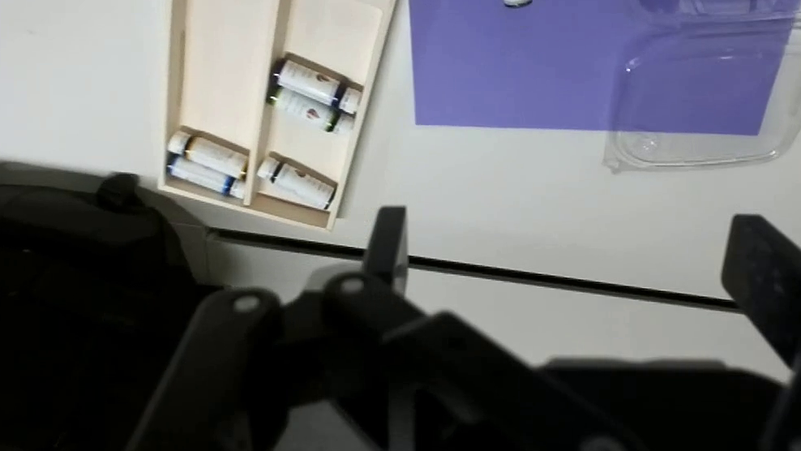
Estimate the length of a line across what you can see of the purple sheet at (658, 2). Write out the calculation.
Real size ≈ 32.4 cm
Edge pixels: (410, 2), (798, 2)
Apparent size = 798 - 410 = 388 px
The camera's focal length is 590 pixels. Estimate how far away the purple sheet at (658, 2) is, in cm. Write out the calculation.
Distance = focal length * real size / apparent size = 590 * 32.4 / 388 = 49.3 cm
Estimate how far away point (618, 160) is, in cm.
58.6
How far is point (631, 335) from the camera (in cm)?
71.9
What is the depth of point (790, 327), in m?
0.130
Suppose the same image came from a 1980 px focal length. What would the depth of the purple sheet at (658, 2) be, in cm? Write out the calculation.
Distance = focal length * real size / apparent size = 1980 * 32.4 / 388 = 165.3 cm
